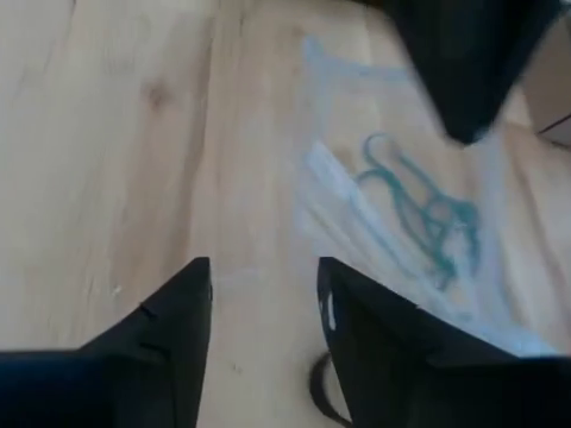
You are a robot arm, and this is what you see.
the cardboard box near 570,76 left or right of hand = Right.
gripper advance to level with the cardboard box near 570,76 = 242 millimeters.
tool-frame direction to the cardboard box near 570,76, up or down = Up.
